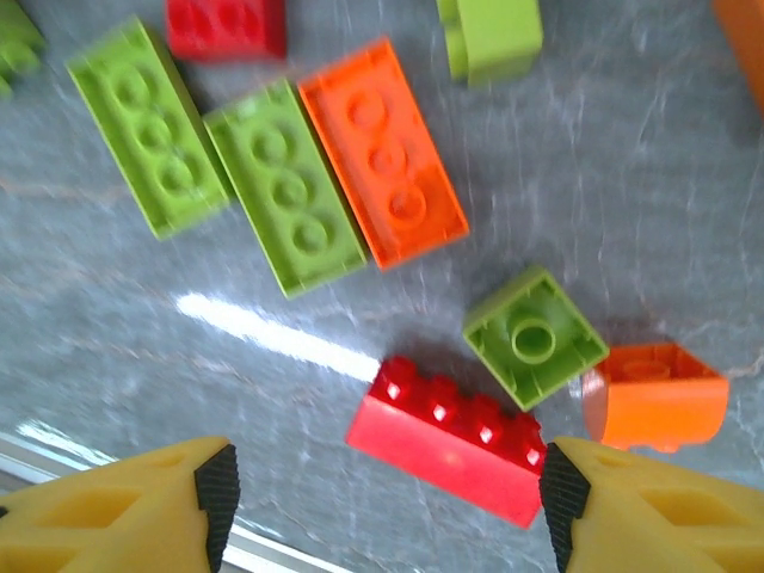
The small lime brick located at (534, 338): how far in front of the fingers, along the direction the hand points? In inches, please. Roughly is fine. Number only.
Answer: 2
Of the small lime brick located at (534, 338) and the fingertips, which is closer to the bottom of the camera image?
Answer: The fingertips
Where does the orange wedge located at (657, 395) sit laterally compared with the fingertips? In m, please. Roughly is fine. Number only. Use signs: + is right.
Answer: 0.08
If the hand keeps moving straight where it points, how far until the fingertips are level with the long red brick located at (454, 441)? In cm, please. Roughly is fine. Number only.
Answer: 4
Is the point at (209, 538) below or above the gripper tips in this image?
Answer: Below
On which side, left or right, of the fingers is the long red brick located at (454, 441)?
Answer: right
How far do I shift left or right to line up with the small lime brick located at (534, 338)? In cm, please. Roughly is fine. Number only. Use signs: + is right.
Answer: 5
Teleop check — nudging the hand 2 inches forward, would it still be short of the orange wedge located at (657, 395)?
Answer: No
